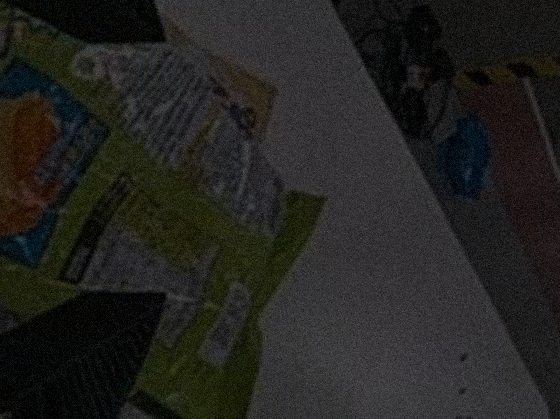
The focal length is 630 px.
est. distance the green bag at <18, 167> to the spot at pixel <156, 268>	3.6 inches
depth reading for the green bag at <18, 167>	12.0 inches
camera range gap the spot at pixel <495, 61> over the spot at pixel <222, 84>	76.2 inches
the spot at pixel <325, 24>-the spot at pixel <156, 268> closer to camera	the spot at pixel <156, 268>
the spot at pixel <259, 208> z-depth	16.7 inches
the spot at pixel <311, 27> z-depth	22.0 inches
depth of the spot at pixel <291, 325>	21.2 inches
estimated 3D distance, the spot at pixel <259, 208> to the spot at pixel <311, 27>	8.5 inches
